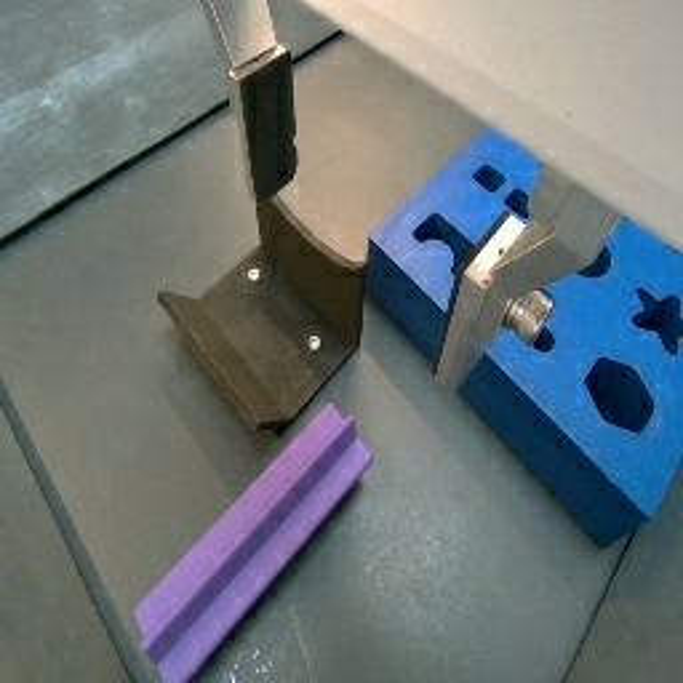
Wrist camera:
1. Quick one: the board at x=572, y=324 nearer the lens than the spot at x=548, y=249?
no
2. Where along the depth axis is the fixture at x=270, y=324, counting from the camera? Measure in centimeters.
34
3. Check if the spot at x=78, y=238 is closer to camera than the spot at x=236, y=430.
no
4. Can you tell how far the spot at x=572, y=137 is from the camera? Measure in centimeters.
6
